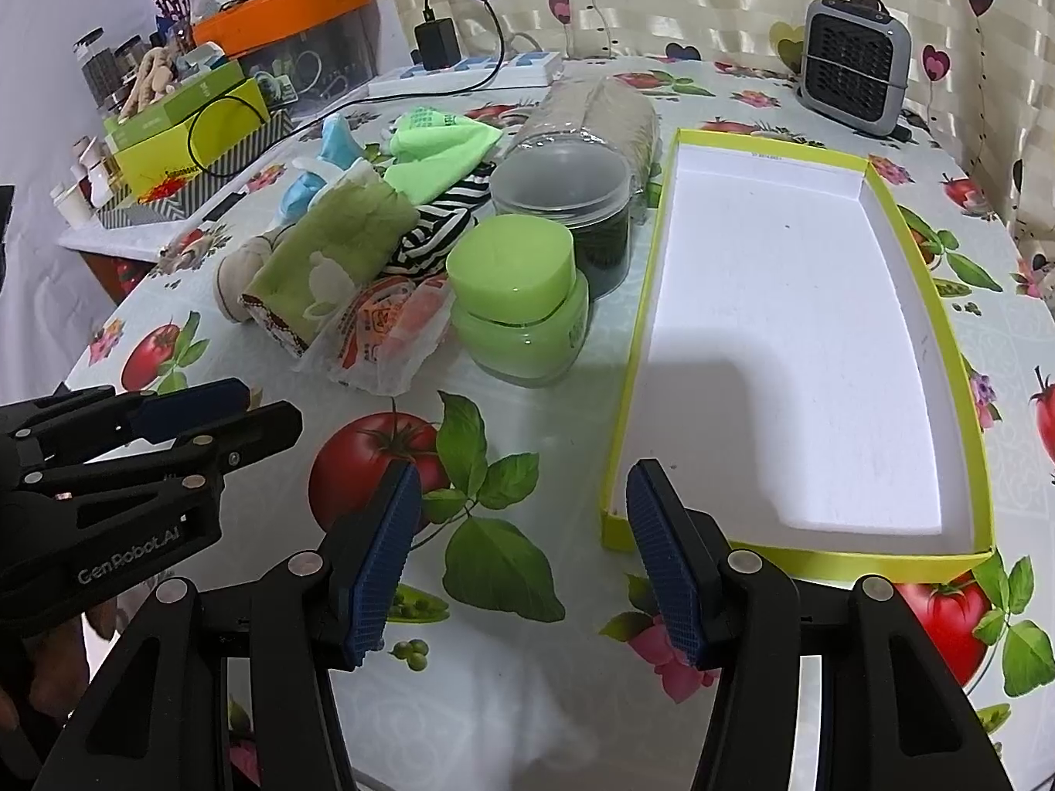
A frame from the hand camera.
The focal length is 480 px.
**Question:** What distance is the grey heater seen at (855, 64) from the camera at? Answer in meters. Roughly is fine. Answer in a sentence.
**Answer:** The camera sees the grey heater seen at (855, 64) at a depth of 0.31 m.

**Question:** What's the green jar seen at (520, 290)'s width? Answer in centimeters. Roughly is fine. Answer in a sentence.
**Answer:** The real-world width of the green jar seen at (520, 290) is close to 6 cm.

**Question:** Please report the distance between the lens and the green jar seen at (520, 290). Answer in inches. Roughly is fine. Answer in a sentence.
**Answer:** The estimated depth of the green jar seen at (520, 290) from the camera is 7 in.

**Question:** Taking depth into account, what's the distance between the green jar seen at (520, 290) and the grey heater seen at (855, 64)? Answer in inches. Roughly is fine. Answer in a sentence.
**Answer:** A straight line from the green jar seen at (520, 290) to the grey heater seen at (855, 64) would be 17 in long.

